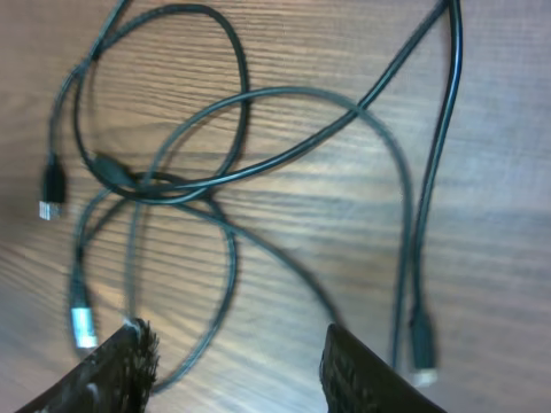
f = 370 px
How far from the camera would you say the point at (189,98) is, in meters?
around 0.236 m
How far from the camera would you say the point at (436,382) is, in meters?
around 0.192 m
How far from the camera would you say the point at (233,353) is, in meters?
around 0.225 m
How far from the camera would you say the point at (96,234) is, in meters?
around 0.258 m
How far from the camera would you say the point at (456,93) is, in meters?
around 0.187 m
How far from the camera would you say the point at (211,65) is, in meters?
around 0.231 m
